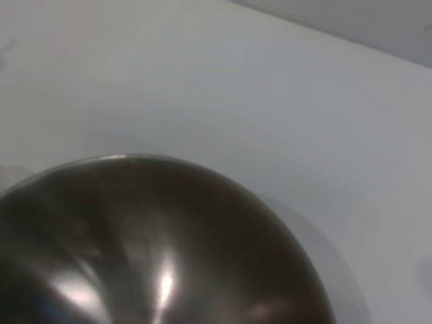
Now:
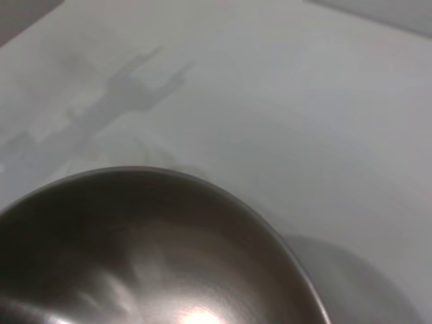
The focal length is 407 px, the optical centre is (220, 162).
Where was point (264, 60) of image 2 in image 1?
[96, 31]
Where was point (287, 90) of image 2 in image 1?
[124, 64]
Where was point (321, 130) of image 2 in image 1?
[162, 107]
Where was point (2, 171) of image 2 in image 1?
out of view
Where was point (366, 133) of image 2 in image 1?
[207, 107]
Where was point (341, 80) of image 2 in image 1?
[179, 52]
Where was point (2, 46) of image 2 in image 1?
out of view
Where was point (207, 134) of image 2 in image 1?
[34, 120]
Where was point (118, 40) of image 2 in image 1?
out of view
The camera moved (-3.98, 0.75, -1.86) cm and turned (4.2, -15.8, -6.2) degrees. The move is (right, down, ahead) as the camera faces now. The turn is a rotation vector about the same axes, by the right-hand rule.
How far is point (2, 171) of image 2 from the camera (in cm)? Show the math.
Match in image 1: out of view, so can't triangulate
Estimated depth ≈ 43.1 cm
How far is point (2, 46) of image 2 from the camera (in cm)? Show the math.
Match in image 1: out of view, so can't triangulate
Estimated depth ≈ 56.3 cm
